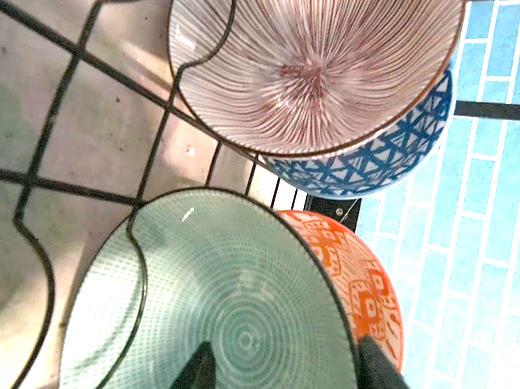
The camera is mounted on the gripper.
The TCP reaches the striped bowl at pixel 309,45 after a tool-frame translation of 1.6 cm right, 7.8 cm up and 10.9 cm forward.
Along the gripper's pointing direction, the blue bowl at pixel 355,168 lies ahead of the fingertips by 9.1 cm.
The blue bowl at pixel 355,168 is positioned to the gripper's right.
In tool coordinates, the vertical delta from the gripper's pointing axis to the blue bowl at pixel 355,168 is 1.9 cm up.
